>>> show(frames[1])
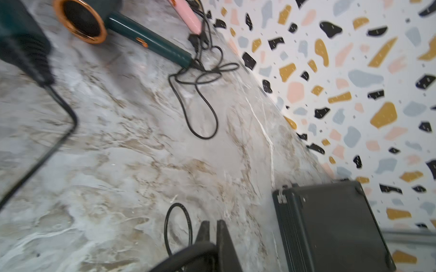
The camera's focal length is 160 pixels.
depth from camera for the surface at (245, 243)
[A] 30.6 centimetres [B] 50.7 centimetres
[A]
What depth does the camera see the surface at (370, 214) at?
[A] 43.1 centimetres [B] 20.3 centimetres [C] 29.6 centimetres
[A]
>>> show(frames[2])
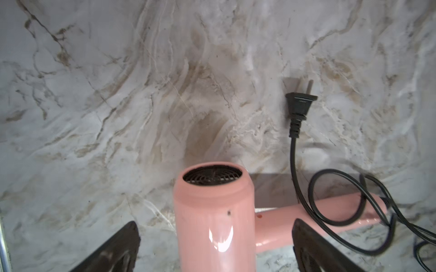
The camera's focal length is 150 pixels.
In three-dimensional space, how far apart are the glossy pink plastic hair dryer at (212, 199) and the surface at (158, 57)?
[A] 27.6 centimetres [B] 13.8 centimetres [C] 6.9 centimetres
[B]
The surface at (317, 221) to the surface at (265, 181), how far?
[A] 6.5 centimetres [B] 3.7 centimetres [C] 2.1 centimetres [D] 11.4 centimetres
[A]
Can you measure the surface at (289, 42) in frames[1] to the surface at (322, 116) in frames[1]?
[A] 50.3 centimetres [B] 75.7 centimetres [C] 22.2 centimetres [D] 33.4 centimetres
[C]
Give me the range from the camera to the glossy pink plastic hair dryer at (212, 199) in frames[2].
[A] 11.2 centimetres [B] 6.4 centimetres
[A]
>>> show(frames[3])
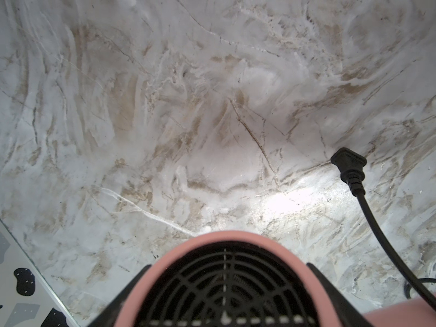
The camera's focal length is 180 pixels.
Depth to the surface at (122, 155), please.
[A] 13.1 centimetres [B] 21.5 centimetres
[B]
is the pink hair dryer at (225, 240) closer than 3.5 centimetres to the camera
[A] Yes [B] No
[B]
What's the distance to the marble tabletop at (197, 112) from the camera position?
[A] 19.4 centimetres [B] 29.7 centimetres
[A]
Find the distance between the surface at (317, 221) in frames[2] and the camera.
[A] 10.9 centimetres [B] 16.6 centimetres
[B]
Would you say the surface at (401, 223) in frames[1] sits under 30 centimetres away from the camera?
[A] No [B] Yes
[A]
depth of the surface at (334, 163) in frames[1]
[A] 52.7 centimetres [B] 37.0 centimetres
[A]
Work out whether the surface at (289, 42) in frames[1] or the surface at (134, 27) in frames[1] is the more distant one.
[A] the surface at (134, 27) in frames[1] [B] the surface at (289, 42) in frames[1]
[B]
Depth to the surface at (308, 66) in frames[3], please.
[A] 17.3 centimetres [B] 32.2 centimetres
[A]
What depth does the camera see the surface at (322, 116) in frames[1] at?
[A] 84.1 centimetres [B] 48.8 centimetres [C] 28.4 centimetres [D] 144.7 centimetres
[B]
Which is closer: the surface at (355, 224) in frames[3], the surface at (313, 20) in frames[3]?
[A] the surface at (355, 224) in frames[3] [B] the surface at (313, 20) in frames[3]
[B]
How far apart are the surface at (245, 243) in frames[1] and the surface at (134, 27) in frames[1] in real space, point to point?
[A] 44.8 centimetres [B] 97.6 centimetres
[A]
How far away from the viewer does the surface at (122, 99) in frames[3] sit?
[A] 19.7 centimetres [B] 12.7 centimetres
[A]
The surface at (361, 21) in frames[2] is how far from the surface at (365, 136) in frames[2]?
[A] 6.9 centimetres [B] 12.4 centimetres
[B]
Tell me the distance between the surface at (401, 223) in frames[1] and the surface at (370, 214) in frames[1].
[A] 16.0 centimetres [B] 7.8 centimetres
[A]
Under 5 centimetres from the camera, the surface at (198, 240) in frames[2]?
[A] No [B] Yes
[A]
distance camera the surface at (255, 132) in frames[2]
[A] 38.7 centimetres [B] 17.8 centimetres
[B]
